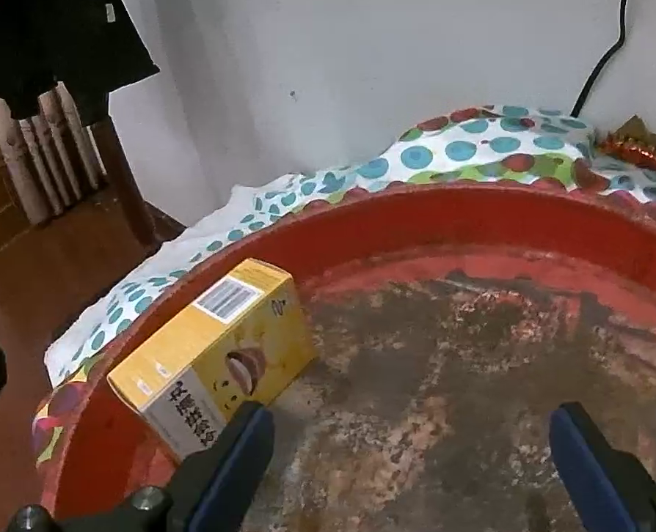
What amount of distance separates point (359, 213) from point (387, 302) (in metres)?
0.056

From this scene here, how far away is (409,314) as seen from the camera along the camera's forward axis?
0.755ft

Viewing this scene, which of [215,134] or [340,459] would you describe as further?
[215,134]

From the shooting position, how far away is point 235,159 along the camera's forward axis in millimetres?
951

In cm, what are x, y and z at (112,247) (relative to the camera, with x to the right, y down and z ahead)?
(-96.0, -8.8, 183.2)

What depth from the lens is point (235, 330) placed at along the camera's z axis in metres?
0.176

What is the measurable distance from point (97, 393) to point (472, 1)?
44.8 cm

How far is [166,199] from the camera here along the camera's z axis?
154.6 centimetres

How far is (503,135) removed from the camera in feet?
1.098

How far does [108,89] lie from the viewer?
0.727 m

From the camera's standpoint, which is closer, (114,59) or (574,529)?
(574,529)

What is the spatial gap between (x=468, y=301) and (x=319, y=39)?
489mm

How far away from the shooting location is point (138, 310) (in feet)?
1.492

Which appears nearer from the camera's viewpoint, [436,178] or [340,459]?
[340,459]

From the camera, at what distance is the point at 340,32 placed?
0.536 metres

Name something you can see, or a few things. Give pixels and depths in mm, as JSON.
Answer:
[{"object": "red foil wrapper", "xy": [635, 147], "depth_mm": 307}]

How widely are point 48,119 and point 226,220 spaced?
2.100 meters

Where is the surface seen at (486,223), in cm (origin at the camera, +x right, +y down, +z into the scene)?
(9.3, -2.6, 25.4)
